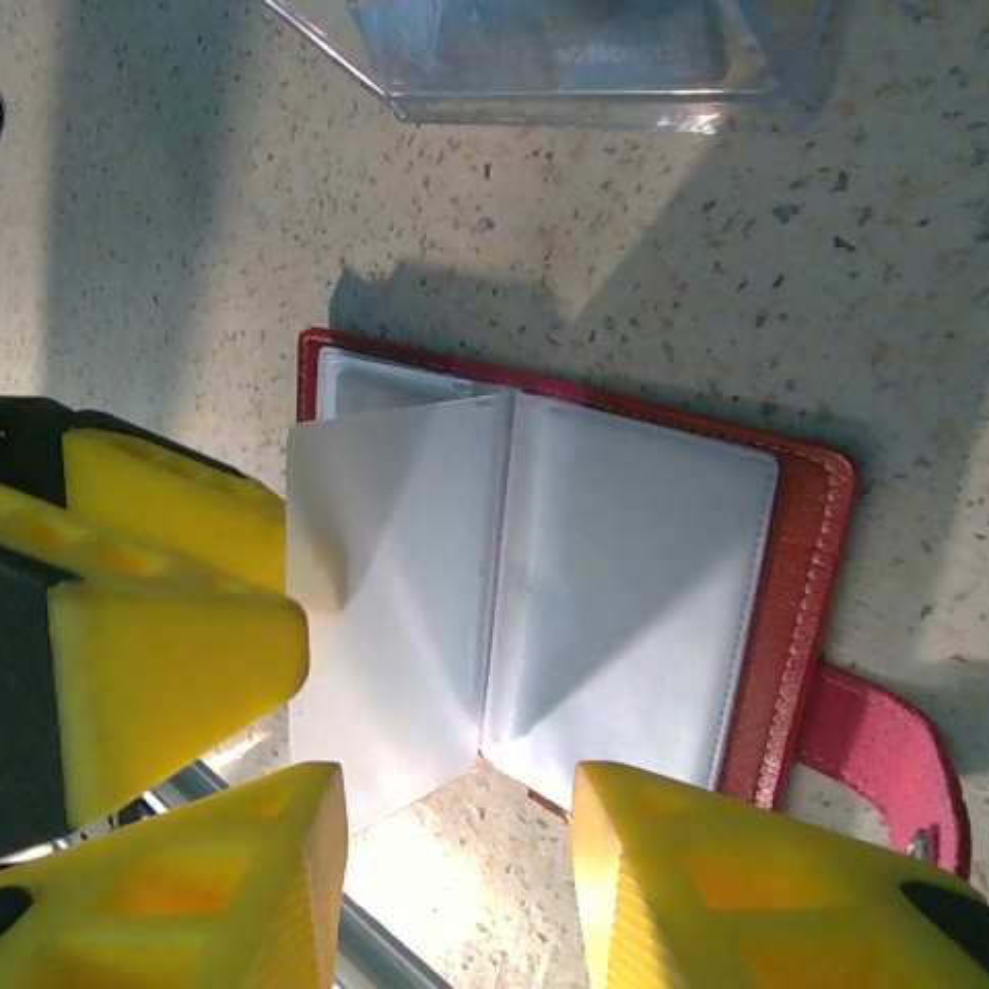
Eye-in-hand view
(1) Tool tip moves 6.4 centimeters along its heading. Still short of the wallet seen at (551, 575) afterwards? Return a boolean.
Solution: True
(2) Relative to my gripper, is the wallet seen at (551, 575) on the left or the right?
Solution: From what I can see, right.
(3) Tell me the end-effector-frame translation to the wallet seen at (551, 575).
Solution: It's 2.2 centimeters to the right, 2.2 centimeters down and 8.7 centimeters forward.
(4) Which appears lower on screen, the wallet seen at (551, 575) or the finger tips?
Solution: In the photo, the finger tips appear lower than the wallet seen at (551, 575).
